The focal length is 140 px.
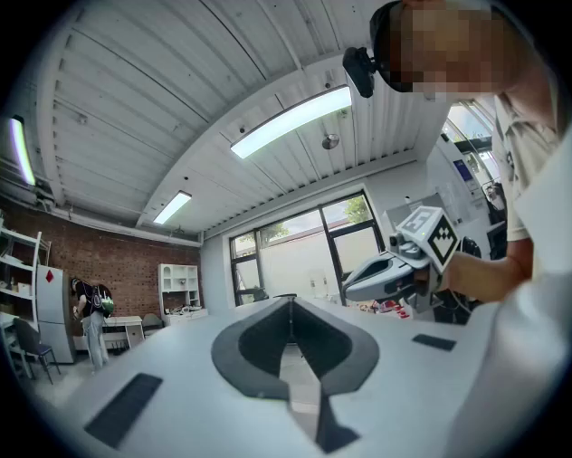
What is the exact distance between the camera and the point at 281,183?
8.143 ft

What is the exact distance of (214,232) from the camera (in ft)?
11.979

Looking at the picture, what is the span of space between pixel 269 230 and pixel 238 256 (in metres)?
1.183

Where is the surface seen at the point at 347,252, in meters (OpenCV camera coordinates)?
(1.189, 0.468, 2.514)

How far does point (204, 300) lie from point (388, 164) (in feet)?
18.369

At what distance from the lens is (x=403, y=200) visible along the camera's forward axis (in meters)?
1.976

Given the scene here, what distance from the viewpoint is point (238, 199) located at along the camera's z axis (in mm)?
2705

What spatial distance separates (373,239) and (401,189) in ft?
3.540

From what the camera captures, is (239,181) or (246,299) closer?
(239,181)

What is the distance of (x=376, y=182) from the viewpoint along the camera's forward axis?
222.9cm

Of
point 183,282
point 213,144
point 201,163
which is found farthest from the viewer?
point 183,282

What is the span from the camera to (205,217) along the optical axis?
310.9 cm

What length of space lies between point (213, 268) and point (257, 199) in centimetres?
234.9

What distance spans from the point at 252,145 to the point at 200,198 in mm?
1749

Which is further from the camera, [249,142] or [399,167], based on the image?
[399,167]

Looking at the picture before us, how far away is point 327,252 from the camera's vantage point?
2697 mm

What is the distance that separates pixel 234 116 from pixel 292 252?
2612 millimetres

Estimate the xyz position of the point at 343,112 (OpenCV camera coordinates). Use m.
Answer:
(0.679, -1.399, 1.281)

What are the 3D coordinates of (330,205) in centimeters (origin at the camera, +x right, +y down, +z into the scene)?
(96.1, -49.9, 284.3)

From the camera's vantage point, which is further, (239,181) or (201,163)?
(239,181)

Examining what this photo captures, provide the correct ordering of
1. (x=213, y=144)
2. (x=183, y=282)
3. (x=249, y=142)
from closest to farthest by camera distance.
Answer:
1. (x=249, y=142)
2. (x=213, y=144)
3. (x=183, y=282)

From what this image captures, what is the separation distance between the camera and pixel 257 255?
331.3 centimetres

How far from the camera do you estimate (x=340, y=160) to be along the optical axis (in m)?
2.117
